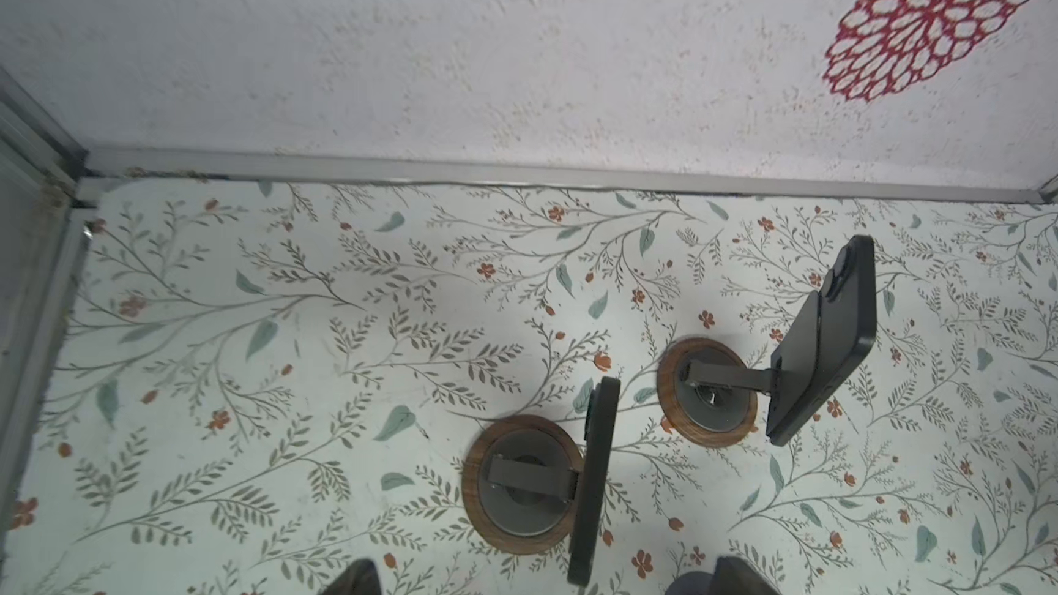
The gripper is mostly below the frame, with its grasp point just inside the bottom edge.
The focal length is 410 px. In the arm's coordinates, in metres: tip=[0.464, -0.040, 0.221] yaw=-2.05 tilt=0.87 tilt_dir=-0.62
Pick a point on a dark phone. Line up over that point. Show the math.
Dark phone: at (822, 352)
Where the gripper would land: (498, 547)
Gap right in the image ≈ 0.173 m
Gap up in the image ≈ 0.098 m
Image right, in the arm's axes = (cos(yaw), sin(yaw)) = (cos(-2.05), sin(-2.05)) = (-0.461, -0.887)
Image up, in the arm's axes = (-sin(yaw), cos(yaw)) = (0.887, -0.461)
Move = gap right × image right + gap up × image up = 0.173 × (-0.461, -0.887) + 0.098 × (0.887, -0.461) = (0.007, -0.199) m
New position = tip + move = (0.464, -0.040) + (0.007, -0.199) = (0.471, -0.239) m
Length of the move = √(0.007² + (-0.199)²) = 0.199 m
Lined up already (within 0.02 m)? 0.199 ≥ 0.02, so no
